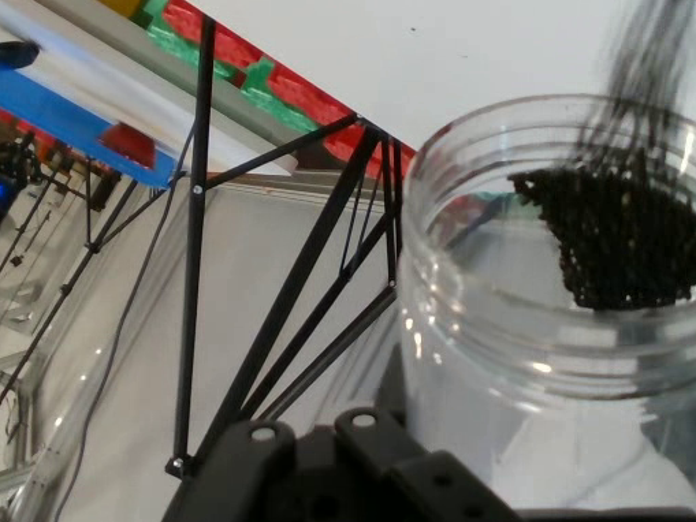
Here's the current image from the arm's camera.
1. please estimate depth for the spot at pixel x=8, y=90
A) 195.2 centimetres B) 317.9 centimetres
A
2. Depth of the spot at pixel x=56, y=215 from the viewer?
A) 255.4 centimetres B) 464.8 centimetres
B
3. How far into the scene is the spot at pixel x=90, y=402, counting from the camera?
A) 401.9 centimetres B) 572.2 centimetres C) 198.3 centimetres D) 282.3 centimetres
D
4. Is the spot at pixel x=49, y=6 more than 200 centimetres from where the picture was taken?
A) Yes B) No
B
